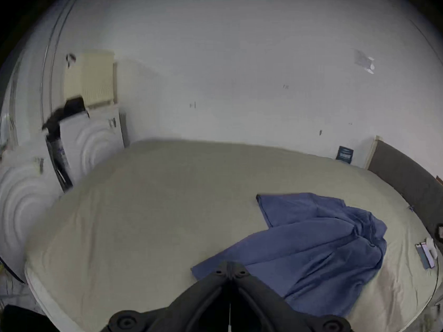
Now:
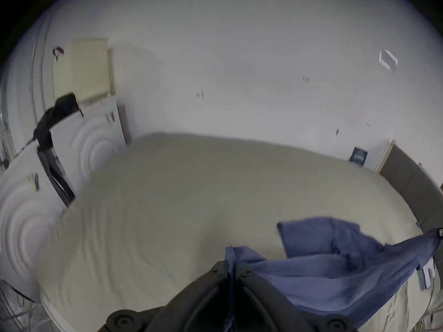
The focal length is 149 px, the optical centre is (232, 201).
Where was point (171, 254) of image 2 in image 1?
[156, 221]
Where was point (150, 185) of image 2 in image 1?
[145, 173]
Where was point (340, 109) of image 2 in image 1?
[322, 110]
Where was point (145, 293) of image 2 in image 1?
[125, 255]
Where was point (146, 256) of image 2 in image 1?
[132, 223]
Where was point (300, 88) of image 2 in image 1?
[282, 94]
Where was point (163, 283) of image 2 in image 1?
[144, 244]
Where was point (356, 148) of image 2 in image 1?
[341, 147]
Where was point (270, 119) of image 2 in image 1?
[257, 124]
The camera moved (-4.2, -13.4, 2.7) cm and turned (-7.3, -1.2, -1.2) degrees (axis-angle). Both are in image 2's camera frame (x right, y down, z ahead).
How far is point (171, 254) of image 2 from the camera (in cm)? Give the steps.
Match in image 1: (156, 221)
Lens distortion: too large to triangulate
Estimated depth ≈ 34.6 cm
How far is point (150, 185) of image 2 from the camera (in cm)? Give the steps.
Match in image 1: (145, 173)
Lens distortion: too large to triangulate
Estimated depth ≈ 52.2 cm
